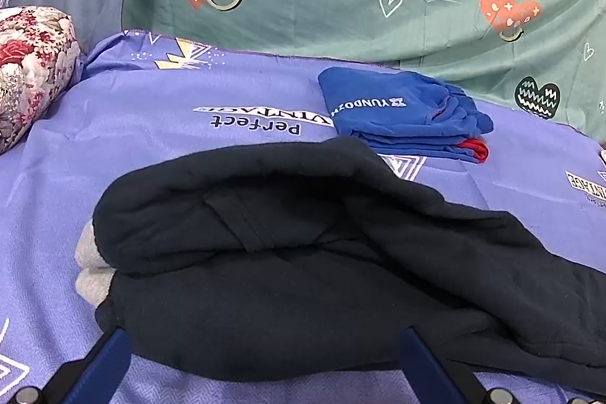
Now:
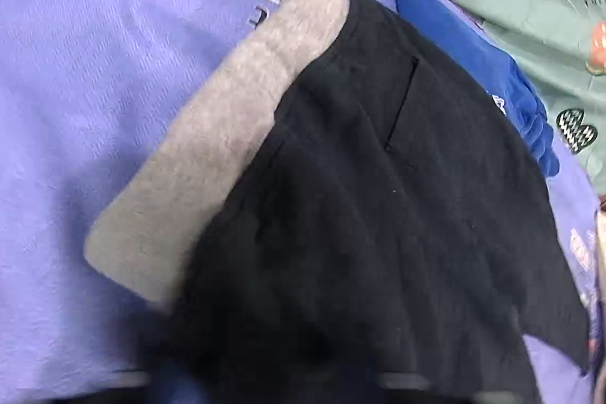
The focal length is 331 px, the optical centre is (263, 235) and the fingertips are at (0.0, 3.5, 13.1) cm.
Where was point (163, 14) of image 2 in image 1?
[166, 134]
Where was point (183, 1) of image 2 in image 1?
[175, 126]
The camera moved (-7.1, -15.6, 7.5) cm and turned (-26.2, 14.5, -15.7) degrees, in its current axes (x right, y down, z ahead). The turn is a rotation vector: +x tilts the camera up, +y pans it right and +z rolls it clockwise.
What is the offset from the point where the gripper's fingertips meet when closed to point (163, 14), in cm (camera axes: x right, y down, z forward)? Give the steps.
In image 1: (166, 134)
Lens distortion: too large to triangulate
Depth by eye ~ 15.0 cm
Right of the camera ~ -5.6 cm
Down from the camera ~ -12.5 cm
From the fingertips = (right, down, depth) - fingertips = (-5.6, -12.5, 15.0) - (0.0, 3.5, 13.1) = (-5.6, -16.0, 1.9) cm
Between the fingers? no
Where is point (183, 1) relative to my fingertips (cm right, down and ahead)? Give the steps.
In image 1: (175, 126)
Lens distortion: too large to triangulate
Depth by eye ~ 15.5 cm
Right of the camera ~ -4.7 cm
Down from the camera ~ -13.7 cm
From the fingertips = (right, down, depth) - fingertips = (-4.7, -13.7, 15.5) - (0.0, 3.5, 13.1) = (-4.7, -17.2, 2.4) cm
Between the fingers? no
